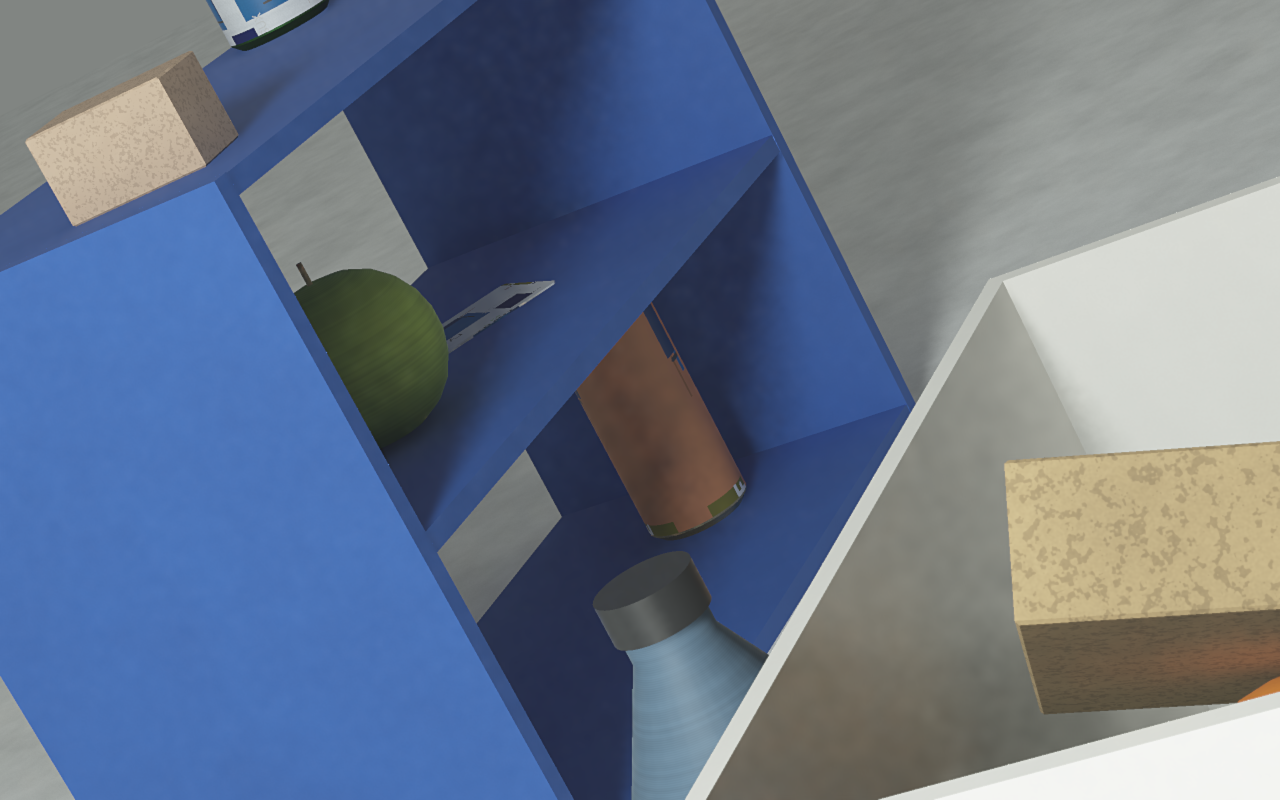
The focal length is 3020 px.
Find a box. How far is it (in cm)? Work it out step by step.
Location: (132, 139)
Edge pixels: (47, 180), (218, 98)
Span in pixels = √((218 - 47)² + (180 - 98)²) = 190 px
Real span ≈ 7.1 cm
Distance = focal length × real span / span in pixels = 3020 × 7.1 / 190 = 112.9 cm
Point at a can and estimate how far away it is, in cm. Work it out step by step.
Location: (661, 433)
Edge pixels: (607, 452), (703, 403)
Span in pixels = √((703 - 607)² + (452 - 403)²) = 108 px
Real span ≈ 5.2 cm
Distance = focal length × real span / span in pixels = 3020 × 5.2 / 108 = 145.4 cm
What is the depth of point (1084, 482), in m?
0.594
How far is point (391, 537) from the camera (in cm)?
110.6
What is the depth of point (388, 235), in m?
2.615
